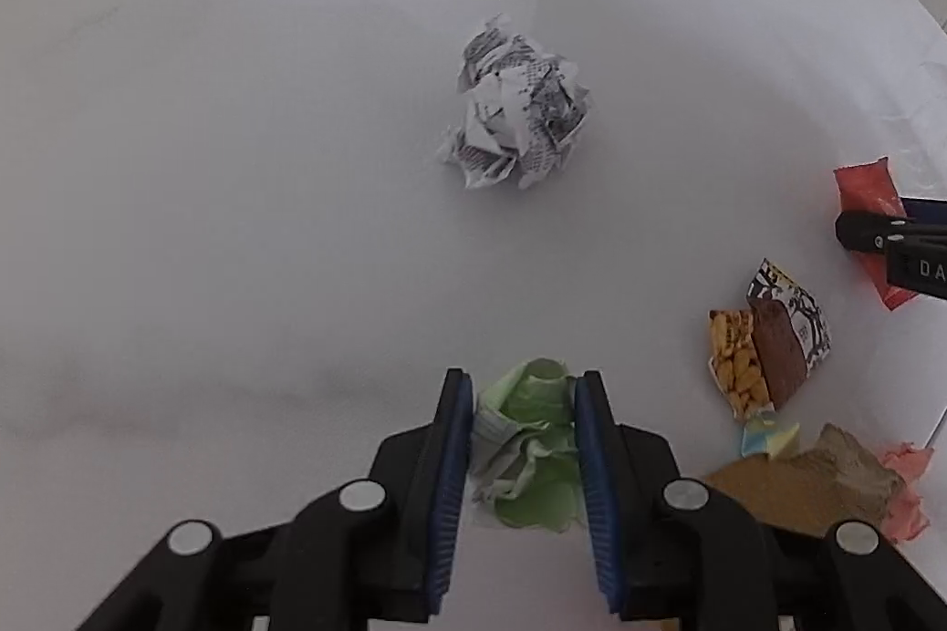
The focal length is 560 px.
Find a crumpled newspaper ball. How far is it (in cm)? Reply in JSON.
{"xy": [517, 114], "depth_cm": 19.2}
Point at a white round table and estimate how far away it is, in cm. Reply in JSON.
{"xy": [211, 177], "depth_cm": 21.2}
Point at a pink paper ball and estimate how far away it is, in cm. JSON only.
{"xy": [908, 518], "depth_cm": 16.2}
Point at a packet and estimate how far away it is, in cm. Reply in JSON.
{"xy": [863, 188], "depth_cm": 23.3}
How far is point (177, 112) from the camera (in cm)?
22.4
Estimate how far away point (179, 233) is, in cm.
19.8
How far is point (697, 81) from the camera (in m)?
0.283
